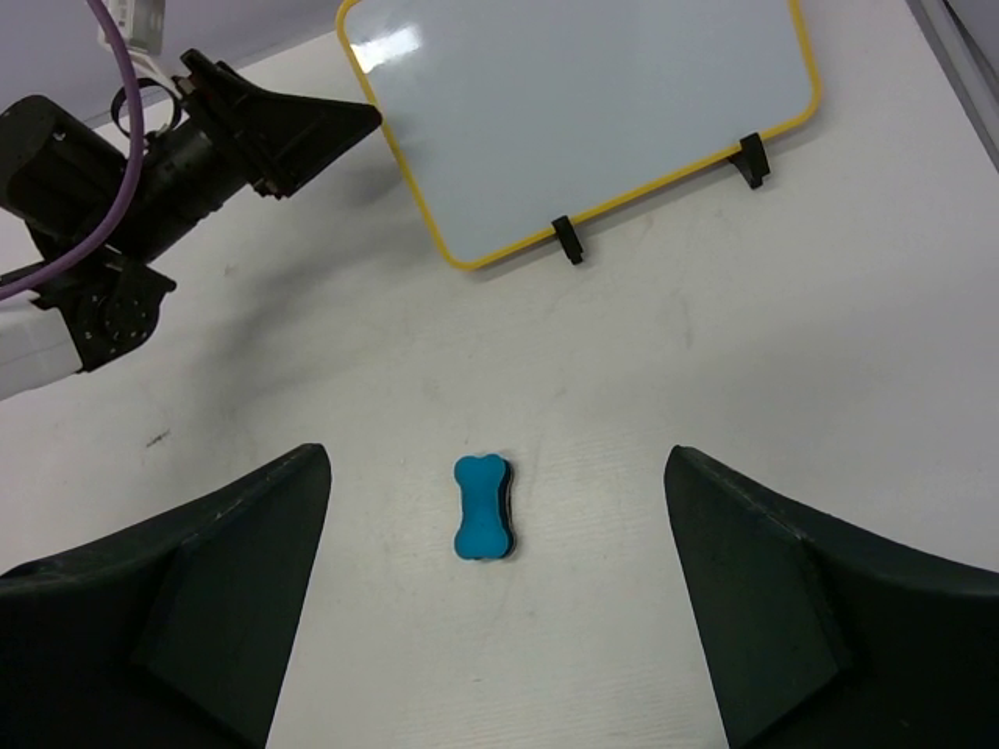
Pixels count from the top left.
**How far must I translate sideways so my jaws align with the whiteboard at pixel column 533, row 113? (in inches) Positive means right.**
1.2

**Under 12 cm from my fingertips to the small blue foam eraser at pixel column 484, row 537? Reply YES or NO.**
NO

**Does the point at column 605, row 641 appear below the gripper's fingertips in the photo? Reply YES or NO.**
YES

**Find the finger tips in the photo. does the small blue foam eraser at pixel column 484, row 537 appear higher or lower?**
lower

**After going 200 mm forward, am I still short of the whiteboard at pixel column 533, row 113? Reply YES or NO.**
YES

